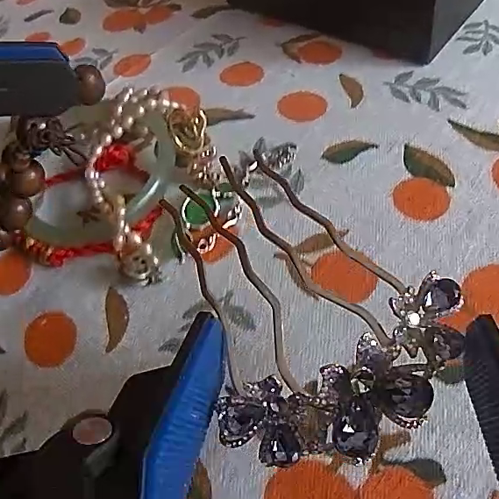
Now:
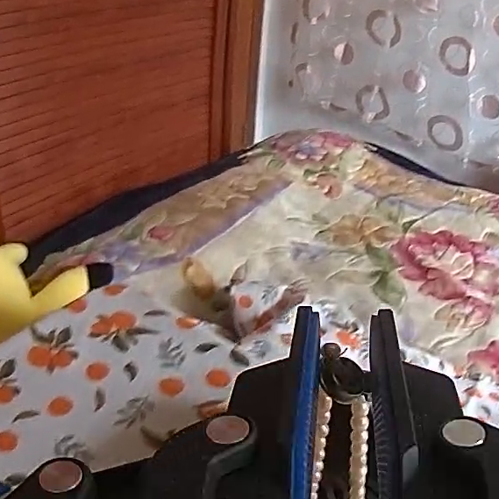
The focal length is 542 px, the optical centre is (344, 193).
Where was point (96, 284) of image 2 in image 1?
out of view
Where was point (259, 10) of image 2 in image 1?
out of view
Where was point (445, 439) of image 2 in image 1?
on the gripper
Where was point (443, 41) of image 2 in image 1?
out of view
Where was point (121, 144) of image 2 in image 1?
out of view
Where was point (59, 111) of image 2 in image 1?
out of view
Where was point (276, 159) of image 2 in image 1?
out of view
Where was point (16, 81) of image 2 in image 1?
out of view
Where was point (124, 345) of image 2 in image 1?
out of view
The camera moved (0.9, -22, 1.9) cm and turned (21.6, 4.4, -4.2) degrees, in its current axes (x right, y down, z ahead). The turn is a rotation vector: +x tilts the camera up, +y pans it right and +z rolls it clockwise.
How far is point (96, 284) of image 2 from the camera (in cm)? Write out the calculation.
In image 1: out of view, so can't triangulate
Depth by eye ≈ 78.2 cm
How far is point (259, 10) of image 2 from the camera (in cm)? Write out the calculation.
In image 1: out of view, so can't triangulate
Depth by eye ≈ 225.5 cm
